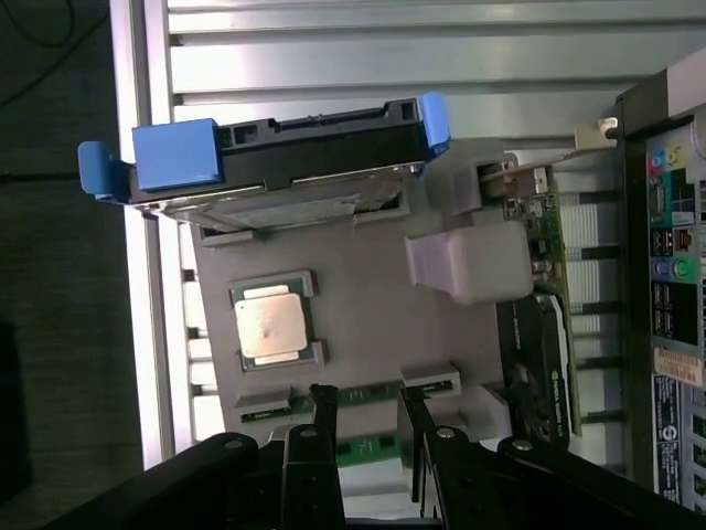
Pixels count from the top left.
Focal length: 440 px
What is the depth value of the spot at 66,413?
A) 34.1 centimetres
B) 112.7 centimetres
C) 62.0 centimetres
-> B
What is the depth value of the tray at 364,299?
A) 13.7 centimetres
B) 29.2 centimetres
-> B
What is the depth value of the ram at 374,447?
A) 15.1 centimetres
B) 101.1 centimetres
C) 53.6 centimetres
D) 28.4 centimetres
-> D
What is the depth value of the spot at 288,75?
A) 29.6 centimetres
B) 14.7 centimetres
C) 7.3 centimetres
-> A
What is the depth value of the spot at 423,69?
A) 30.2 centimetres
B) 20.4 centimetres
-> A
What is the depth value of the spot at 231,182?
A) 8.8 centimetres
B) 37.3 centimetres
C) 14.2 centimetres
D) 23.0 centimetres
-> C
